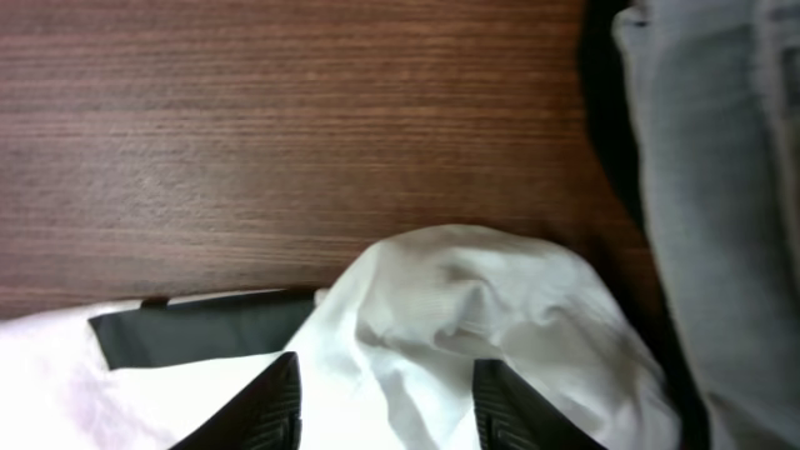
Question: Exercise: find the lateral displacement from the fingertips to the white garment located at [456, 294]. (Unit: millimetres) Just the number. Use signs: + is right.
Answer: +18

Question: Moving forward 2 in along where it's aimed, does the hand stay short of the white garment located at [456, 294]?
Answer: nope

